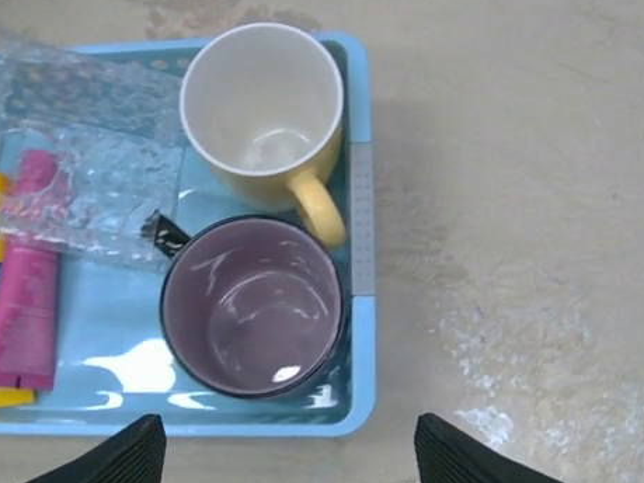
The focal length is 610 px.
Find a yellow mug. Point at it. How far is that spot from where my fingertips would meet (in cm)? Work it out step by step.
Where the fingertips would meet: at (290, 421), depth ≈ 14.6 cm
Yellow mug: at (261, 83), depth ≈ 32.5 cm
Ahead = object depth - fingertip depth = 32.5 - 14.6 = 17.9 cm
Right of the fingertips ≈ -1.8 cm
Down from the fingertips ≈ -13.6 cm
Total distance = sqrt(ahead^2 + right^2 + down^2) = sqrt(17.9^2 + (-1.8)^2 + (-13.6)^2) = 22.6 cm
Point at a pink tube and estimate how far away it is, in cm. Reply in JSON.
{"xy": [23, 326], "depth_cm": 36.5}
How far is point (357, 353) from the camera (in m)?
0.284
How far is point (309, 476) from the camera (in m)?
0.355
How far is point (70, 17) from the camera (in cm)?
44.8
